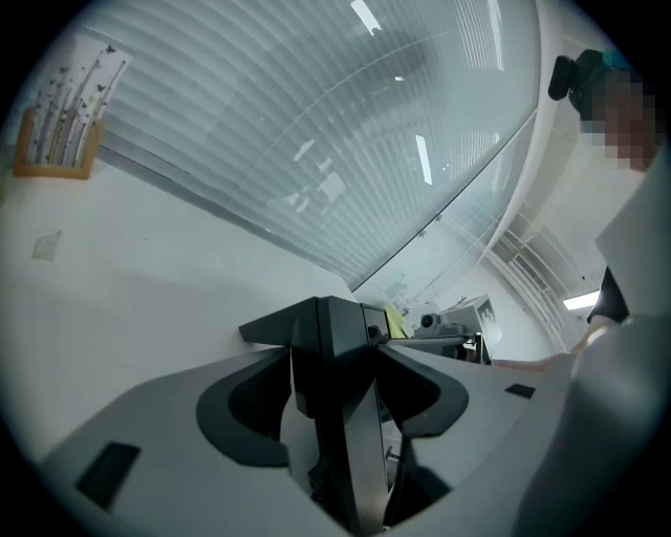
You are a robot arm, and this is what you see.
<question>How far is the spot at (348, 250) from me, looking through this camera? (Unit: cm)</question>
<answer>48 centimeters</answer>
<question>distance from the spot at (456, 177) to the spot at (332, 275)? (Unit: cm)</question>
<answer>57 centimeters</answer>
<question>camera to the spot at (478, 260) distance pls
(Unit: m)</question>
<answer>2.47 meters</answer>
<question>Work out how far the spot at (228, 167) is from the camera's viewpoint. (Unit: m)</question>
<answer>0.20 meters</answer>
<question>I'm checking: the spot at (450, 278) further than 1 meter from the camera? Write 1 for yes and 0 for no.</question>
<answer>1</answer>
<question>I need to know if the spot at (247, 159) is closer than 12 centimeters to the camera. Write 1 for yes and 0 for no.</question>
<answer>0</answer>
